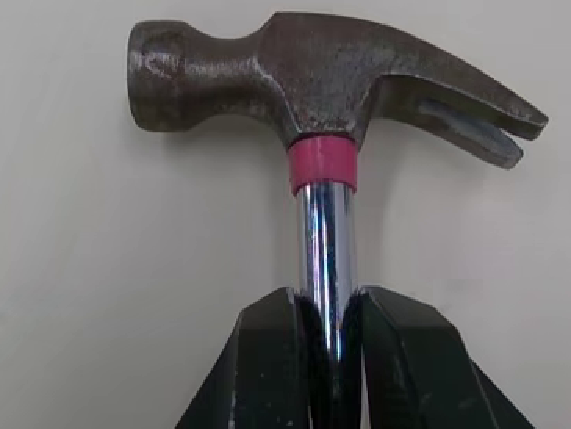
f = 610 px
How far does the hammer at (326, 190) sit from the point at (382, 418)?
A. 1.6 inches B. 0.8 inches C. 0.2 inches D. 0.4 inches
A
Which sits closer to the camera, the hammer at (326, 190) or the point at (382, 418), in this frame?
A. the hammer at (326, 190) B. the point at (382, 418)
B
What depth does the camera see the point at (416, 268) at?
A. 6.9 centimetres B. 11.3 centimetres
B
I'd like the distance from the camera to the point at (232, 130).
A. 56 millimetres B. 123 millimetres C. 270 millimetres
B
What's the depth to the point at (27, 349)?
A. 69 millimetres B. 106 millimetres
B
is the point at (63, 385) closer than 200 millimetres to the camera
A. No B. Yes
B
